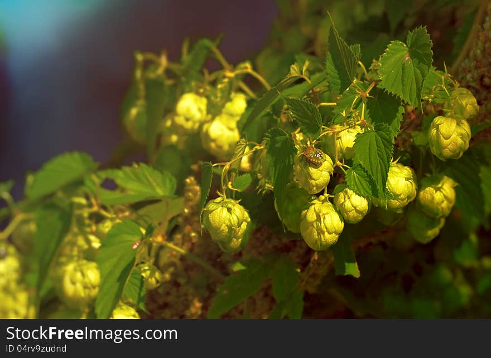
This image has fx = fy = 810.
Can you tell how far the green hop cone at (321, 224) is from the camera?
42.3 cm
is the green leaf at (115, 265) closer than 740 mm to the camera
yes
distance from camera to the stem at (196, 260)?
54.1 cm
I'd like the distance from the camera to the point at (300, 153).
42.7 cm
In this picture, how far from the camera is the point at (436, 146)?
44.3 cm
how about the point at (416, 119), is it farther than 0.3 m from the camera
yes
